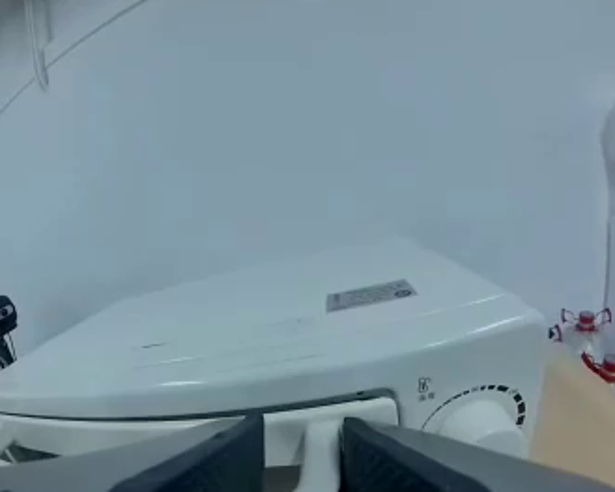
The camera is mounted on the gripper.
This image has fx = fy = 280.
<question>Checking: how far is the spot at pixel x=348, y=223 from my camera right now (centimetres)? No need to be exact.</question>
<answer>45 cm</answer>
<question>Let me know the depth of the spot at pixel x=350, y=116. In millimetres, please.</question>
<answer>432 mm</answer>
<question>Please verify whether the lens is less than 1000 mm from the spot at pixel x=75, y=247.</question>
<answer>yes</answer>
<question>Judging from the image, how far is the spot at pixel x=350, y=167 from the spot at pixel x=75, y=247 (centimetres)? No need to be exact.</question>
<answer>55 cm</answer>
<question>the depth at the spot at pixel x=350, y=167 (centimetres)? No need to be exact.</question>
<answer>44 cm</answer>
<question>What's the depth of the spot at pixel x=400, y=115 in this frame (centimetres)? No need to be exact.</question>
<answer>43 cm</answer>
